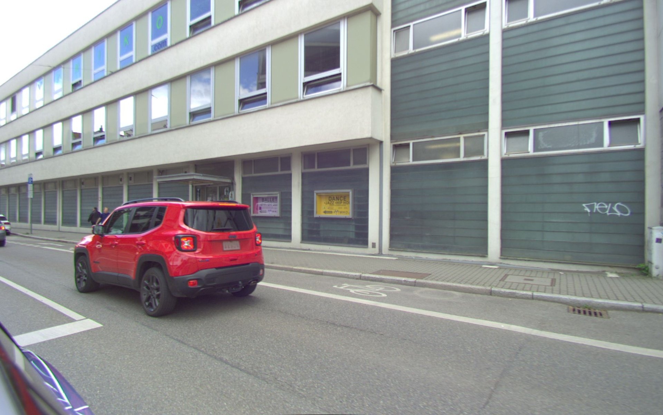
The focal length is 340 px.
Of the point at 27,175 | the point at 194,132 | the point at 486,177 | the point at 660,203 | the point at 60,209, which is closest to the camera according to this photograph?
the point at 660,203

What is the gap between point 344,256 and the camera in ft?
36.1

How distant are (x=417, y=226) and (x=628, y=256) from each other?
4.98 metres

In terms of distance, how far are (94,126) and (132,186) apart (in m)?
5.18

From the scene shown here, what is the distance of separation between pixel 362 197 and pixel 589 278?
651 cm

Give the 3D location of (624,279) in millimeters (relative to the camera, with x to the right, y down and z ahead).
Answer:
(5917, 1404, 6828)

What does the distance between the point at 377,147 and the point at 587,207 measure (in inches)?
230

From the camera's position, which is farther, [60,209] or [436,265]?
[60,209]

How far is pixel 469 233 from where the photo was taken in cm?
986

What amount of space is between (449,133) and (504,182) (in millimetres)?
2015

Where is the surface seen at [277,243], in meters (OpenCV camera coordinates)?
(-0.75, 0.56, 5.32)

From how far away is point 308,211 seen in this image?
13233 mm

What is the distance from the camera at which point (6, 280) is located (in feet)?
25.1

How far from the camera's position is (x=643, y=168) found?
7680mm

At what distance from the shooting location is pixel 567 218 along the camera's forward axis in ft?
28.1

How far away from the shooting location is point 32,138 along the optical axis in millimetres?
28228

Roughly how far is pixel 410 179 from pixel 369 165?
1.54m

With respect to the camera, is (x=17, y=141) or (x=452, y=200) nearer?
(x=452, y=200)

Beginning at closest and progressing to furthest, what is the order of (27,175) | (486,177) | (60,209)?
(486,177), (60,209), (27,175)

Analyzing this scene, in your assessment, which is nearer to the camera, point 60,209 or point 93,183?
point 93,183

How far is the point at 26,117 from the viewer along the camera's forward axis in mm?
28670

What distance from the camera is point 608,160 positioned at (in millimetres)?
8149

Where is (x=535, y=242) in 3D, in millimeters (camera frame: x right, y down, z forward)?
(5393, 913, 8873)
